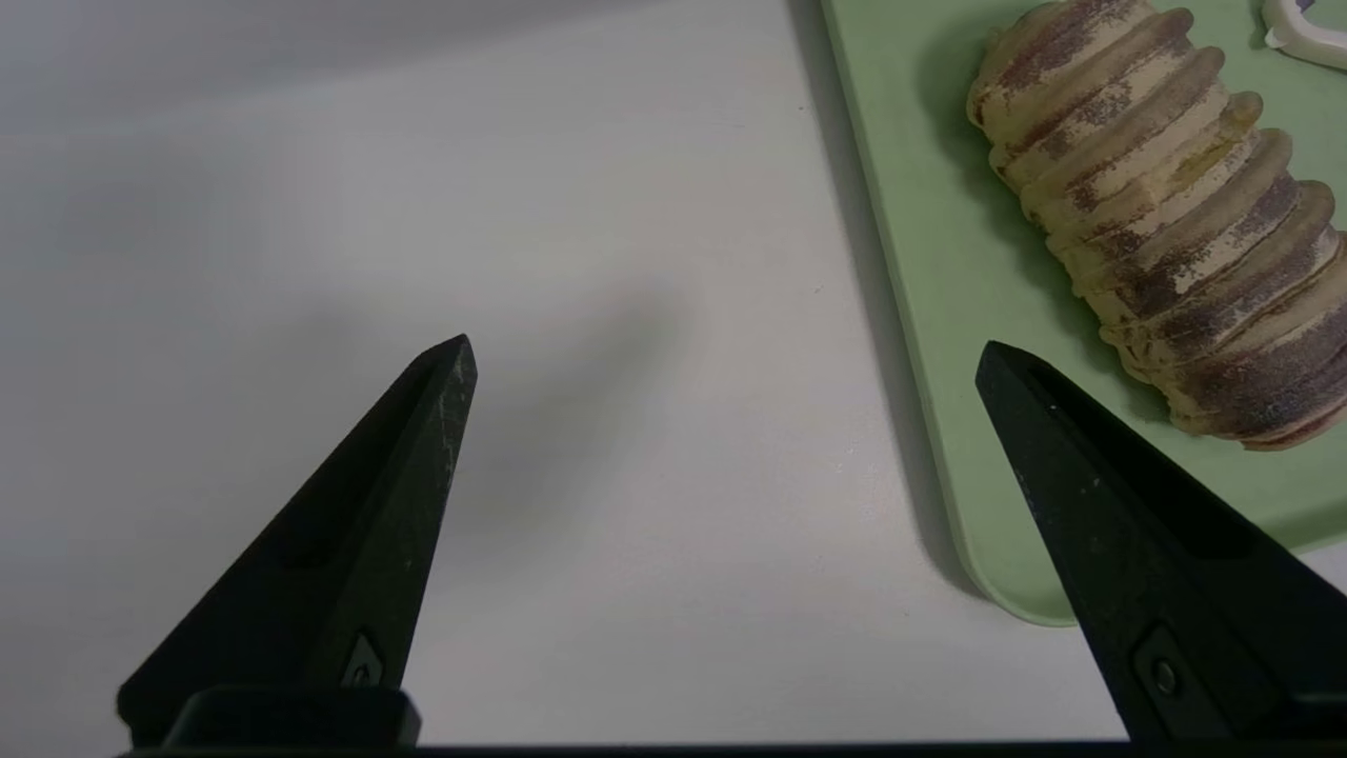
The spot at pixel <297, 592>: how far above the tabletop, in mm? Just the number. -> 134
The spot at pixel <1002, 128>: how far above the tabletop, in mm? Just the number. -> 19
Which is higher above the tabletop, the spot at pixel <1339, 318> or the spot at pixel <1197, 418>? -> spot at pixel <1339, 318>
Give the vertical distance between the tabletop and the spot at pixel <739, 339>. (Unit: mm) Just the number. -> 0
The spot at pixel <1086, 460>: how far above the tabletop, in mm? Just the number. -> 125
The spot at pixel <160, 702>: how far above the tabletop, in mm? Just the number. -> 143
